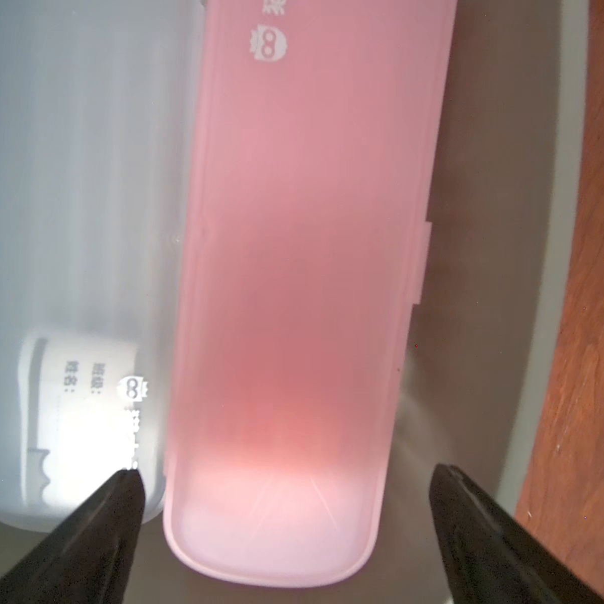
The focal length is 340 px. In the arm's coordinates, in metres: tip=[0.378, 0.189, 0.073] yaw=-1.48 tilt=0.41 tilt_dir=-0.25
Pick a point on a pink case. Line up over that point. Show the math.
Pink case: pixel (306, 240)
Where the gripper would land: (287, 458)
Gap right in the image ≈ 0.005 m
Gap up in the image ≈ 0.067 m
Image right, in the arm's axes = (cos(yaw), sin(yaw)) = (cos(-1.48), sin(-1.48)) = (0.091, -0.996)
Image up, in the arm's axes = (-sin(yaw), cos(yaw)) = (0.996, 0.091)
Move = gap right × image right + gap up × image up = 0.005 × (0.091, -0.996) + 0.067 × (0.996, 0.091) = (0.067, 0.001) m
Goal = tip + move = (0.378, 0.189) + (0.067, 0.001) = (0.445, 0.190) m
Length of the move = √(0.067² + 0.001²) = 0.067 m
Lined up already (within 0.02 m)? 0.067 ≥ 0.02, so no
